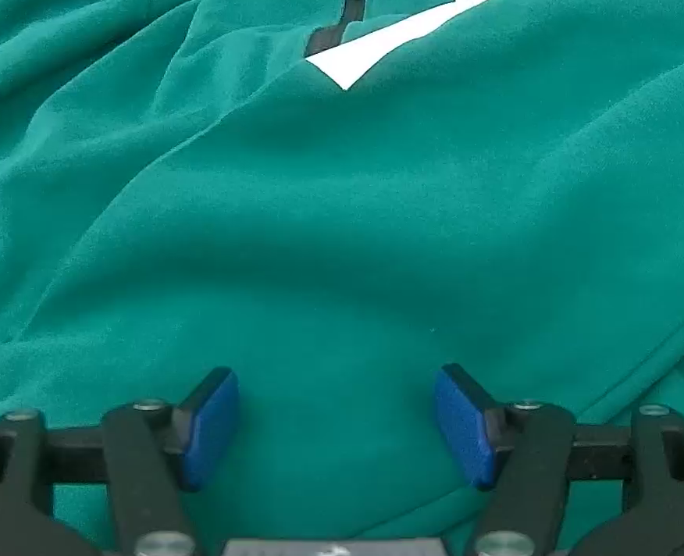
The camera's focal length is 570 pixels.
(1) What's the z-distance of the spot at pixel x=614, y=90 from the camera?
Solution: ~19.3 cm.
(2) How far is the spot at pixel x=625, y=284 from me, looking through this camera?
Solution: ~15.4 cm.
(3) Work out how far the spot at pixel x=575, y=172 is from the camera's viewpoint.
Solution: ~16.3 cm.
(4) Give the depth of the spot at pixel x=149, y=387 relative to the camera.
Solution: ~14.3 cm.
(5) Please determine whether the spot at pixel x=251, y=406 is closer to the camera than the spot at pixel x=12, y=533.
Solution: Nope.
(6) What's the depth to the spot at pixel x=646, y=321?
Solution: ~14.9 cm.
(7) What's the as-the-crow-flies distance from the spot at pixel x=575, y=172 to the spot at pixel x=12, y=533?
Solution: ~16.6 cm.
